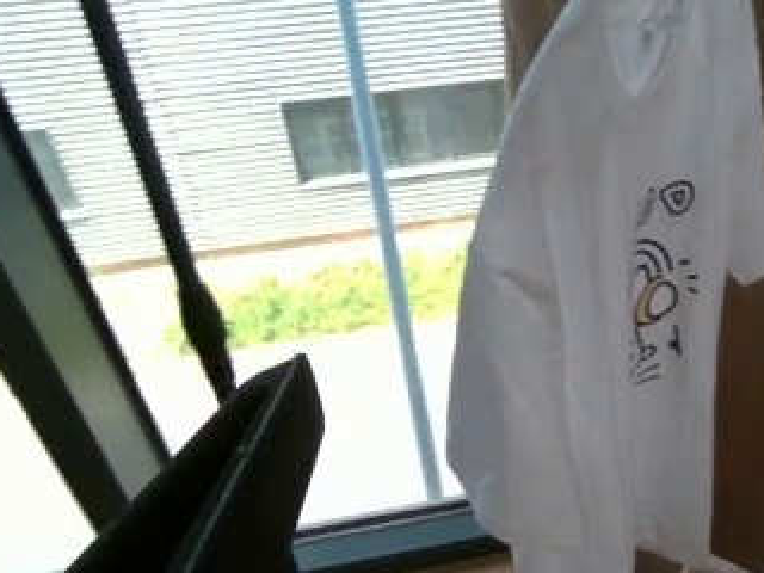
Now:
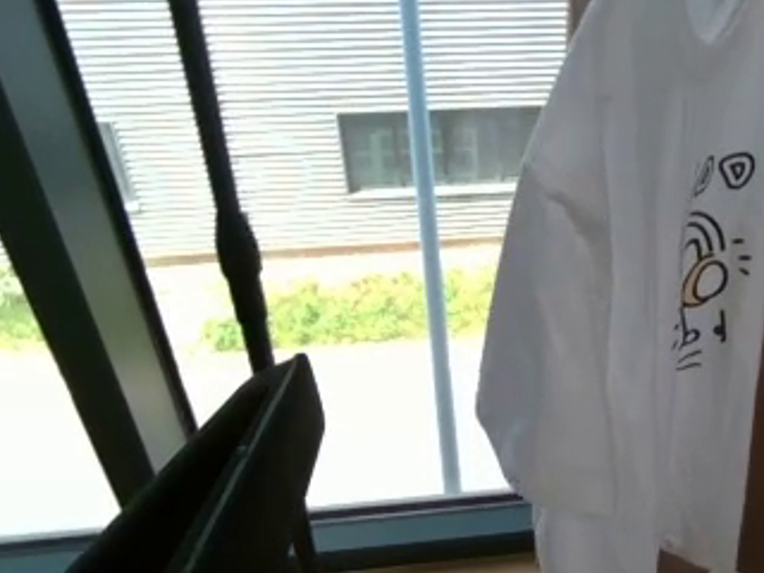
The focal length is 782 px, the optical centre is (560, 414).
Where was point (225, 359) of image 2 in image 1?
[189, 363]
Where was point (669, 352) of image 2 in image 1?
[627, 374]
